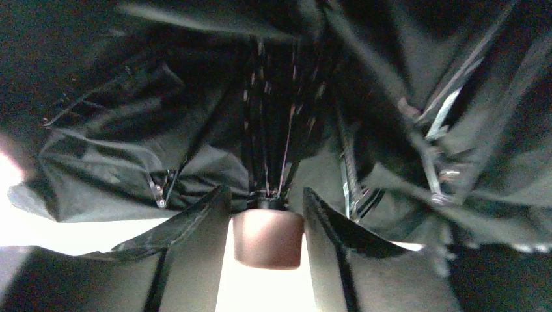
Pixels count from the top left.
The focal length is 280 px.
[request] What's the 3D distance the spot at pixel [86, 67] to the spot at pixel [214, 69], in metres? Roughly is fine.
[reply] It comes to 0.08 metres.
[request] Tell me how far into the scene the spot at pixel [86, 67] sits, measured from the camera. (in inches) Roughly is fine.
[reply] Close to 7 inches.
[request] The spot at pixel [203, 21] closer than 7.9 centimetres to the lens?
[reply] No.
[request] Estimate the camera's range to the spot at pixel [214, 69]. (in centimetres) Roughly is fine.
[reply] The spot at pixel [214, 69] sits about 18 centimetres away.
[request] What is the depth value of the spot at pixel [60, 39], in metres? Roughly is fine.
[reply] Approximately 0.17 metres.
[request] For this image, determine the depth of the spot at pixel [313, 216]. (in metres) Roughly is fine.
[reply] Looks like 0.10 metres.
